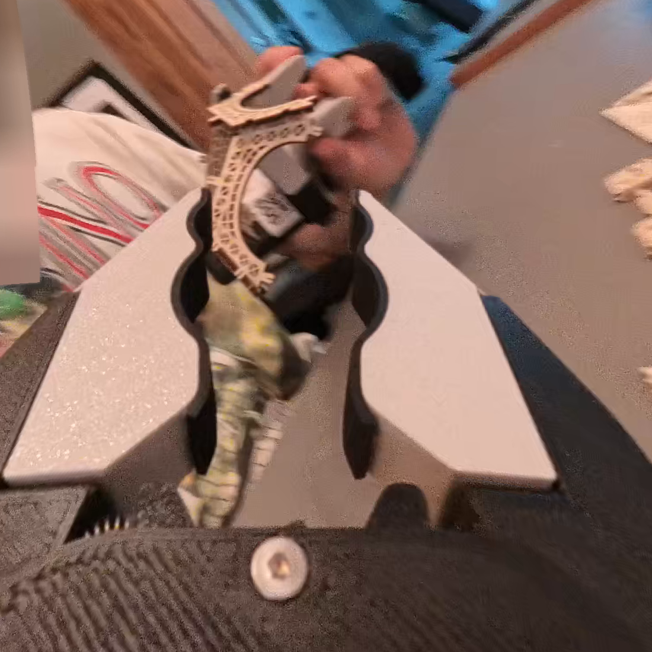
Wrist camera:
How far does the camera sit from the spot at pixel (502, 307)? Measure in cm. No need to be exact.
9 cm.

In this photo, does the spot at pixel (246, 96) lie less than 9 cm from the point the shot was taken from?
No.

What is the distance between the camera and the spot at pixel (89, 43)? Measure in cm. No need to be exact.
238 cm.

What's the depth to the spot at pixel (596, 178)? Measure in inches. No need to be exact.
12 in.

